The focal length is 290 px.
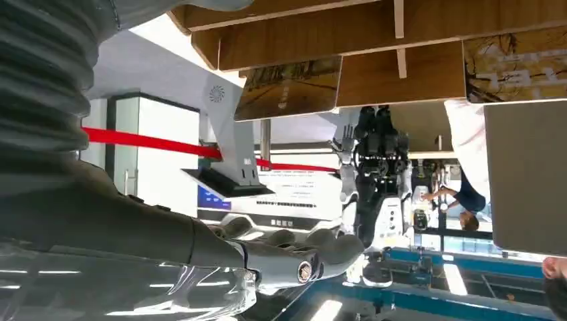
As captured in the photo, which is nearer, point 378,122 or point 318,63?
point 318,63

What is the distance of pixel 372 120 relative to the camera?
6.809ft

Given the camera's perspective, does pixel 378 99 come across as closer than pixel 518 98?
No

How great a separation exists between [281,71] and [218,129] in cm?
134.7

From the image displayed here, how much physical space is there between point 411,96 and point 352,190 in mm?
1849

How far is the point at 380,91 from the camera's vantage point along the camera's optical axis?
16.9 cm

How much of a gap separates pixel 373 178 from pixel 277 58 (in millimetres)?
1974

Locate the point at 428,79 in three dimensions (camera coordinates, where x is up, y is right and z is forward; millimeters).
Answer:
(46, 80, 160)

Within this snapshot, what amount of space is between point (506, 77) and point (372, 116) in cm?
205.9

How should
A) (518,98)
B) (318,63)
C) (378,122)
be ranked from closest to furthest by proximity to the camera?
(518,98) < (318,63) < (378,122)

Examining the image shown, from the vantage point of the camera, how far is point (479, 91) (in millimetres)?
118

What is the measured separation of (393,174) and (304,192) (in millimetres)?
5489

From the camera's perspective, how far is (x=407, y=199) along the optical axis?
219.4cm

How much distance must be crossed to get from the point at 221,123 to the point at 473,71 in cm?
140.3

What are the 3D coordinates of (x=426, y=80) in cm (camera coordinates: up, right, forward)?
(4.5, 7.9, 16.0)

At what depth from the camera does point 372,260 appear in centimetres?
211.1

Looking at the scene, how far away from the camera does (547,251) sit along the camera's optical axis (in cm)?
20.9

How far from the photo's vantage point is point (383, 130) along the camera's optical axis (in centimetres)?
209.4

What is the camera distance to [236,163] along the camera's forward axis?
1434 millimetres

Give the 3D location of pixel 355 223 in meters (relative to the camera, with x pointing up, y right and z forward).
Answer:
(-0.415, 0.487, 1.964)

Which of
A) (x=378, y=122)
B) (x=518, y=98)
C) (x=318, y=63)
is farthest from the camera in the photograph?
(x=378, y=122)

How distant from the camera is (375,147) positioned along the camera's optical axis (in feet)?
6.695
